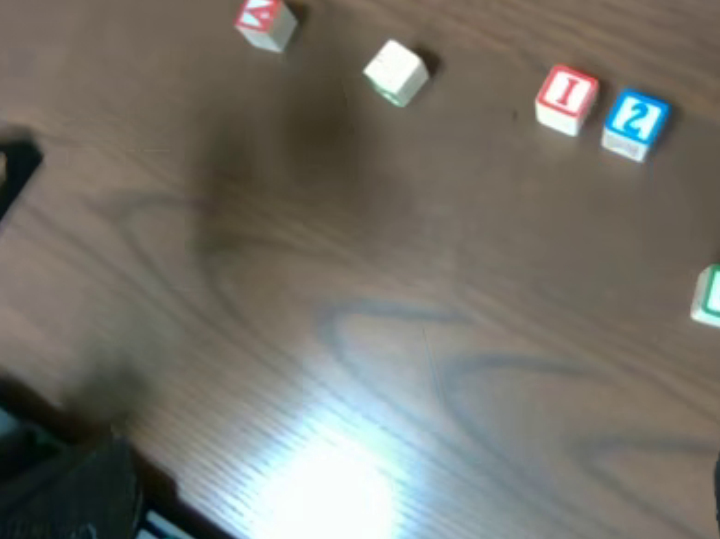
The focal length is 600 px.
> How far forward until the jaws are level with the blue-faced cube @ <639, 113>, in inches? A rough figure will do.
12 in.
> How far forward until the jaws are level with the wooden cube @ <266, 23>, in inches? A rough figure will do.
16 in.
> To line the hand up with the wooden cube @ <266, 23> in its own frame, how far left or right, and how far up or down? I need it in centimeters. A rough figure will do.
Left 11 cm; up 5 cm.
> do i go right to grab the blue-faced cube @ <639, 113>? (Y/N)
Y.
